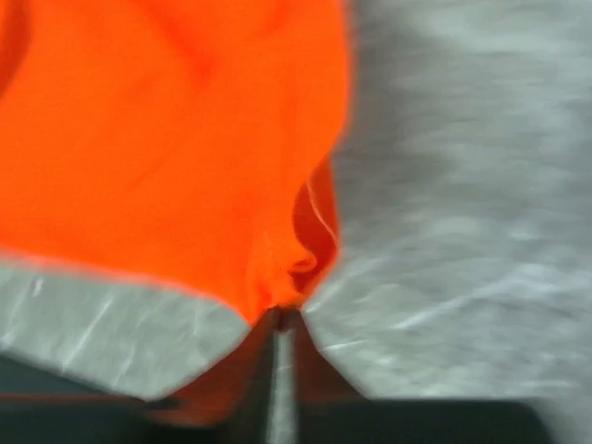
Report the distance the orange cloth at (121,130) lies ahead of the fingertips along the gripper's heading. Estimated 5.1 in.
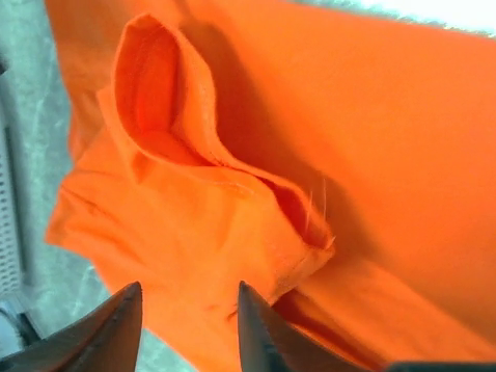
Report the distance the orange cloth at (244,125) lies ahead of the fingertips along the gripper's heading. Estimated 3.0 in.
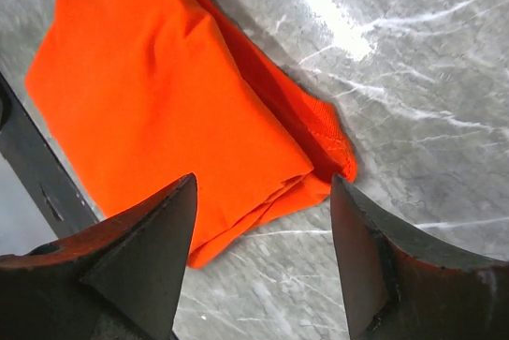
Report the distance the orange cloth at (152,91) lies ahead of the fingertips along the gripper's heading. Estimated 3.6 in.
